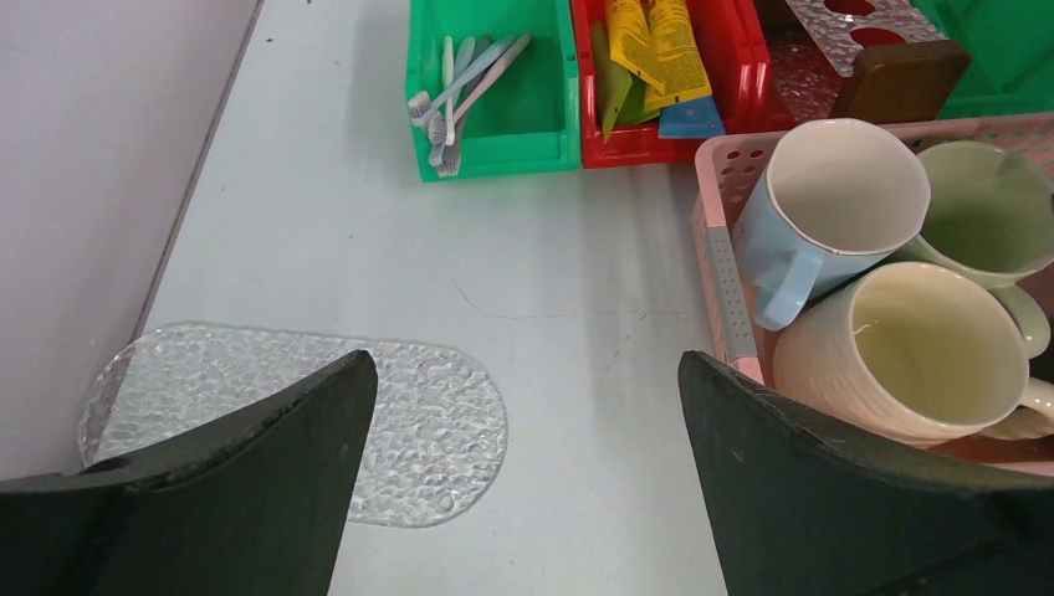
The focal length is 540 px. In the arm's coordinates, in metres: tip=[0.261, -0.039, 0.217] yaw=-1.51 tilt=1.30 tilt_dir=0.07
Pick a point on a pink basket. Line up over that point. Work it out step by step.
Pink basket: at (733, 155)
Going straight down, the gripper lands at: (547, 467)
Gap right in the picture: about 0.125 m
Gap up in the picture: about 0.181 m
Picture right, in the arm's axes = (cos(yaw), sin(yaw)) = (cos(-1.51), sin(-1.51)) = (0.061, -0.998)
Picture up, in the arm's axes = (-sin(yaw), cos(yaw)) = (0.998, 0.061)
Move = gap right * picture right + gap up * picture up = 0.125 * (0.061, -0.998) + 0.181 * (0.998, 0.061) = (0.188, -0.114) m
Goal = tip + move = (0.261, -0.039) + (0.188, -0.114) = (0.449, -0.153) m
Distance to move = sqrt(0.188^2 + (-0.114)^2) = 0.220 m
Lined up already (within 0.02 m)? 0.220 >= 0.02, so no
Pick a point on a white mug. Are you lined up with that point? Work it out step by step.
White mug: at (901, 356)
Going straight down, the gripper lands at: (547, 467)
Gap right in the picture: about 0.220 m
Gap up in the picture: about 0.058 m
Picture right, in the arm's axes = (cos(yaw), sin(yaw)) = (cos(-1.51), sin(-1.51)) = (0.061, -0.998)
Picture up, in the arm's axes = (-sin(yaw), cos(yaw)) = (0.998, 0.061)
Move = gap right * picture right + gap up * picture up = 0.220 * (0.061, -0.998) + 0.058 * (0.998, 0.061) = (0.071, -0.216) m
Goal = tip + move = (0.261, -0.039) + (0.071, -0.216) = (0.332, -0.255) m
Distance to move = sqrt(0.071^2 + (-0.216)^2) = 0.227 m
Lined up (within 0.02 m)? 0.227 >= 0.02, so no
